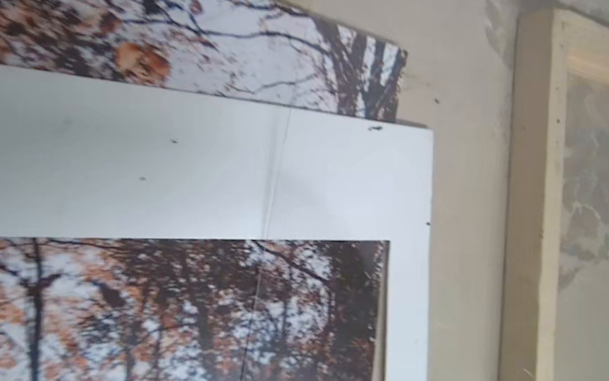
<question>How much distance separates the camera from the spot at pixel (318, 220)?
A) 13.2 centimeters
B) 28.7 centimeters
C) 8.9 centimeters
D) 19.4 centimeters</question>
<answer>D) 19.4 centimeters</answer>
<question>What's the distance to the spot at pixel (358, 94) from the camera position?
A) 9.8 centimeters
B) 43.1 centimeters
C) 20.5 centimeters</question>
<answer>C) 20.5 centimeters</answer>
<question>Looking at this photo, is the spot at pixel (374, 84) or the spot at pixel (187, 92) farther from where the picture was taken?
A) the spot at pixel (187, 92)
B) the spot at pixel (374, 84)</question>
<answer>B) the spot at pixel (374, 84)</answer>
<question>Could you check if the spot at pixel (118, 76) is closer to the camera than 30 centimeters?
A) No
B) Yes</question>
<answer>B) Yes</answer>
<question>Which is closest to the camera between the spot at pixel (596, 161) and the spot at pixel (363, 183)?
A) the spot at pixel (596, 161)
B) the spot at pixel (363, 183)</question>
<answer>B) the spot at pixel (363, 183)</answer>
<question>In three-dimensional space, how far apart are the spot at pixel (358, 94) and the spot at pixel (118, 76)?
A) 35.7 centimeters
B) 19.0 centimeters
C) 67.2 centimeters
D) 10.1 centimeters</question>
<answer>D) 10.1 centimeters</answer>
